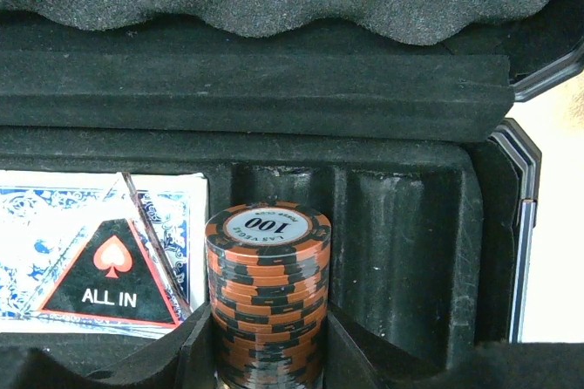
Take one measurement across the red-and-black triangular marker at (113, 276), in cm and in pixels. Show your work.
Real span ≈ 4.0 cm
Opposite edges: (108, 319), (120, 219)
Span in the image = sqrt((120 - 108)^2 + (319 - 219)^2) = 101 px
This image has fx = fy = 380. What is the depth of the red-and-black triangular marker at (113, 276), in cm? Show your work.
Depth = focal length * real span / span in the image = 380 * 4.0 / 101 = 15.0 cm
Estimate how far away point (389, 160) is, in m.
0.14
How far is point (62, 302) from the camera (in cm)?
14.8
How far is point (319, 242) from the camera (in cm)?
10.8
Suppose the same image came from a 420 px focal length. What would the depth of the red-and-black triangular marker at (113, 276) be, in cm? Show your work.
Depth = focal length * real span / span in the image = 420 * 4.0 / 101 = 16.6 cm
